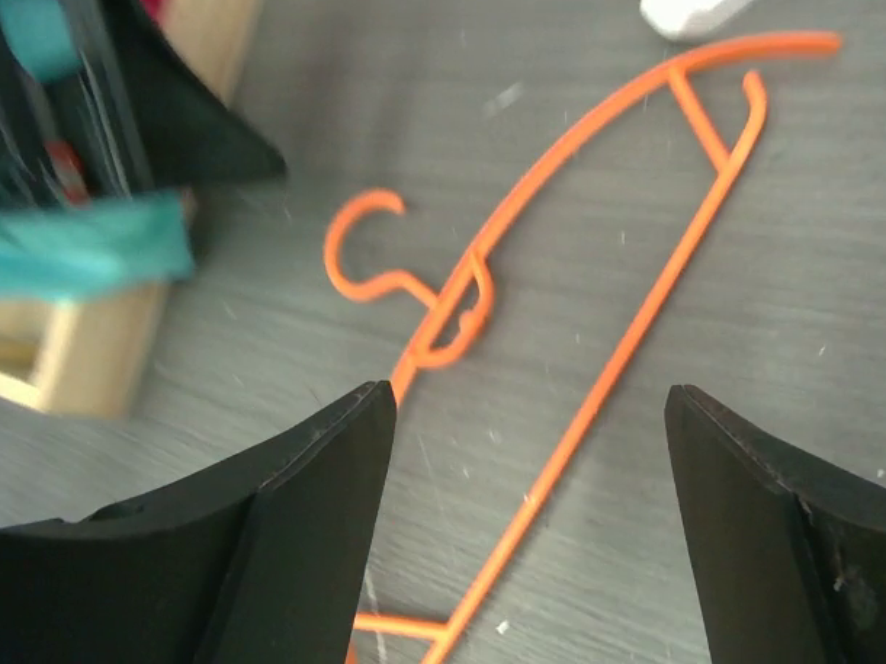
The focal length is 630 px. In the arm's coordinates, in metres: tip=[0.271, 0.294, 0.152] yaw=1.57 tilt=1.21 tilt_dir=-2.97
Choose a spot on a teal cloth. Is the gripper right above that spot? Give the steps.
Teal cloth: pixel (64, 256)
Going straight down, the gripper lands at: (663, 450)
Gap right in the picture: about -0.306 m
Gap up in the picture: about 0.111 m
Picture right, in the arm's axes = (cos(yaw), sin(yaw)) = (cos(1.57), sin(1.57)) = (0.001, 1.000)
Picture up, in the arm's axes = (-sin(yaw), cos(yaw)) = (-1.000, 0.001)
Move = gap right * picture right + gap up * picture up = -0.306 * (0.001, 1.000) + 0.111 * (-1.000, 0.001) = (-0.111, -0.306) m
Target = tip + move = (0.271, 0.294) + (-0.111, -0.306) = (0.160, -0.012) m
Distance to move = sqrt((-0.111)^2 + (-0.306)^2) = 0.326 m
Lined up (within 0.02 m)? 0.326 >= 0.02, so no
